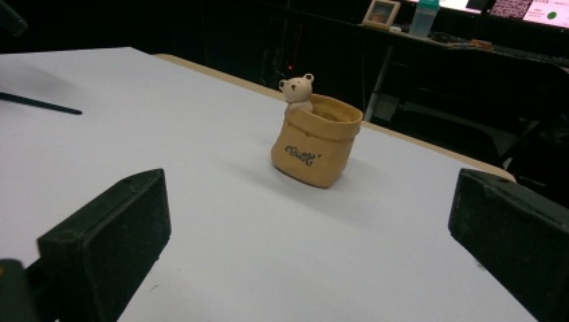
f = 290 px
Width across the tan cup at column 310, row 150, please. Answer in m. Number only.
0.072
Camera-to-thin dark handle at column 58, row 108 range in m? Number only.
0.357
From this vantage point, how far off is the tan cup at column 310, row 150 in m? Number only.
0.287
